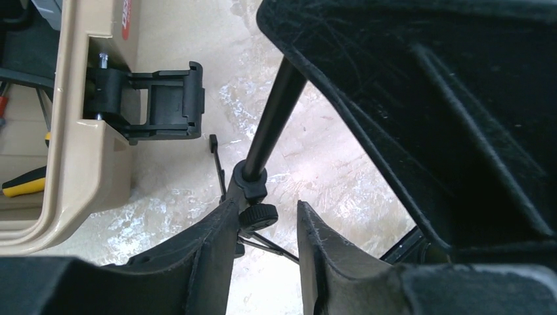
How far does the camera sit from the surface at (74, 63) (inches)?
Roughly 6 in

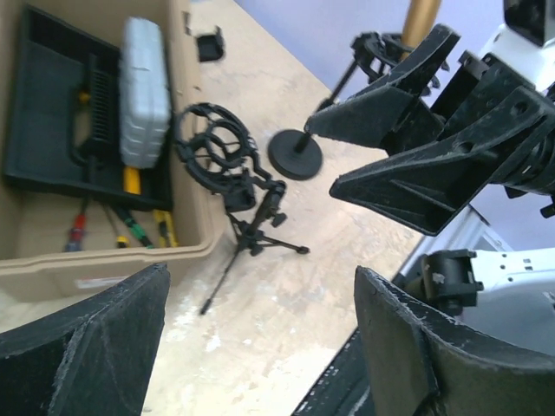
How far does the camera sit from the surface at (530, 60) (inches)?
Roughly 9 in

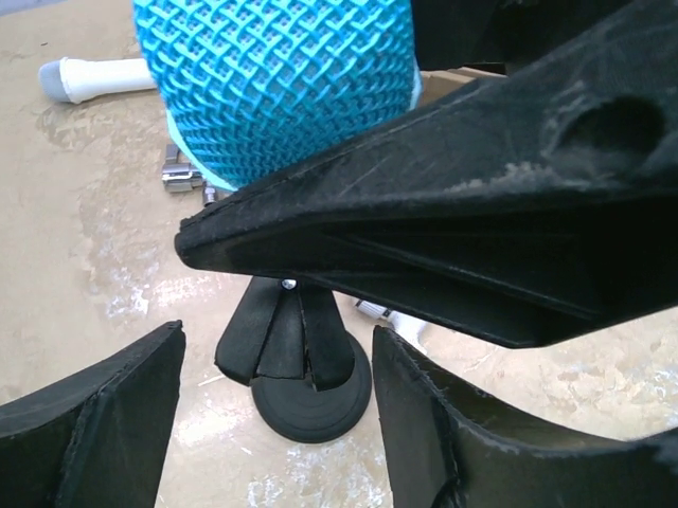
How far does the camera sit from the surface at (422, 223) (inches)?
Roughly 3 in

